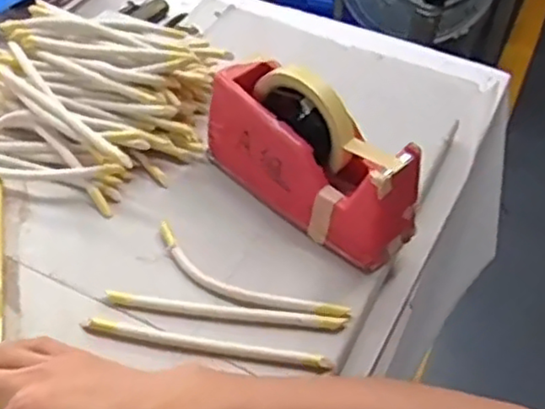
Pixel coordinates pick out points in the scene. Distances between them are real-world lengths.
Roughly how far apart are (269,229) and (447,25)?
1.30 metres

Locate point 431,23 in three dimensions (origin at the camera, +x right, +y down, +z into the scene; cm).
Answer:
(36.4, -41.5, 155.5)

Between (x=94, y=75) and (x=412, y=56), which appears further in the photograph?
(x=412, y=56)

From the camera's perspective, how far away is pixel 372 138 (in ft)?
2.67

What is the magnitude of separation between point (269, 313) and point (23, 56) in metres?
0.35

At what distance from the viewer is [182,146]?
63.5 cm

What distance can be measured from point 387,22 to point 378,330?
4.063 feet

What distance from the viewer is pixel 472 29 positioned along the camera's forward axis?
1756 millimetres

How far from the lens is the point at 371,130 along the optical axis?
811 mm

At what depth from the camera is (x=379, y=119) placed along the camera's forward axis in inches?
31.42

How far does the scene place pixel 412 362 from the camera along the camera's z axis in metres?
1.04

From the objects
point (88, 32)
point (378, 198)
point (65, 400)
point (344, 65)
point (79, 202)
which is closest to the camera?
point (65, 400)

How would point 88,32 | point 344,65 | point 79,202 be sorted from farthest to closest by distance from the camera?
point 344,65
point 88,32
point 79,202

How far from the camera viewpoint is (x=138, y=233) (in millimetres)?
581

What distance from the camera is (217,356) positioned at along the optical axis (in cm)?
49.7

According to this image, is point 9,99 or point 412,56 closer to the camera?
point 9,99

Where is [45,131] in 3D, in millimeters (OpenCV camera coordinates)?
(-208, -67, 614)

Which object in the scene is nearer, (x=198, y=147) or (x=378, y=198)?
(x=378, y=198)

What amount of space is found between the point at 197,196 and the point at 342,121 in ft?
0.52

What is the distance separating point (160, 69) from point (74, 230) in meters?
0.17

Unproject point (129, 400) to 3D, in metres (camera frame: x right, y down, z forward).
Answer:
(-0.086, 0.118, 0.403)

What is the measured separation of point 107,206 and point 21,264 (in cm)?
8.8

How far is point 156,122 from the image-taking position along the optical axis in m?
0.63
